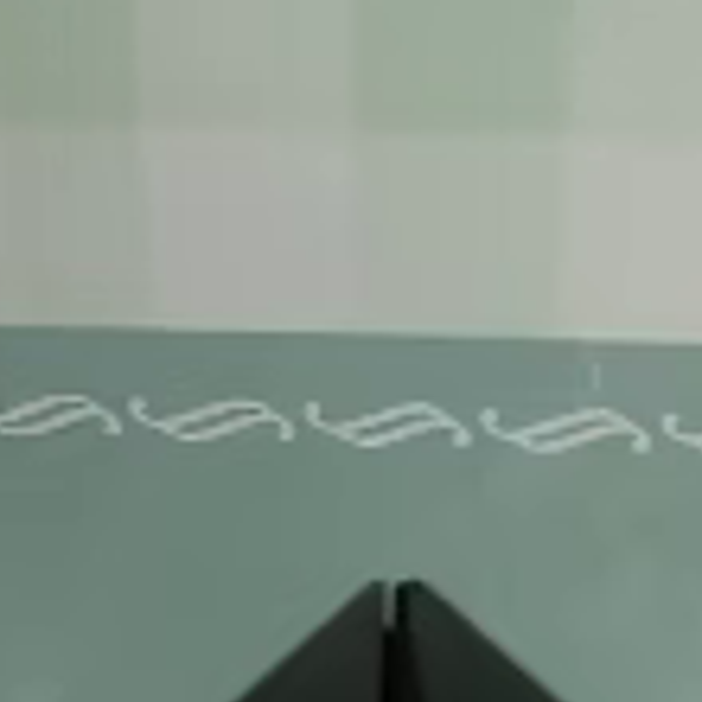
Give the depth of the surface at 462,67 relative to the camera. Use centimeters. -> 27.5 centimeters.
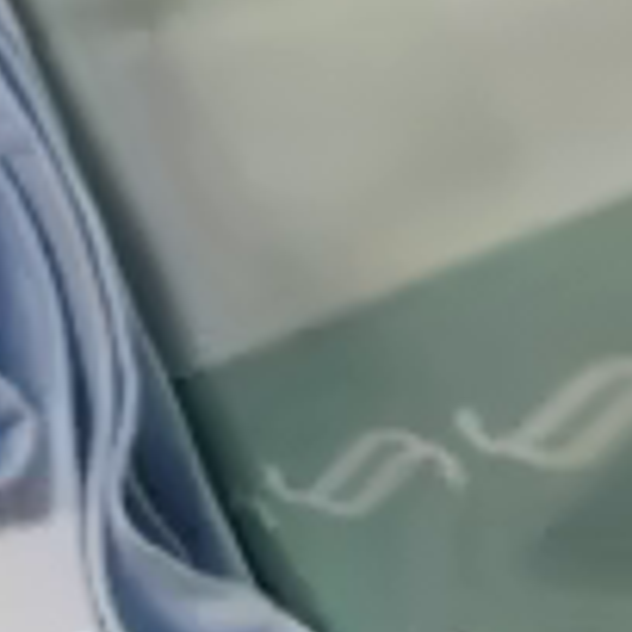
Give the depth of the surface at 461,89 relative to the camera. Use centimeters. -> 15.5 centimeters.
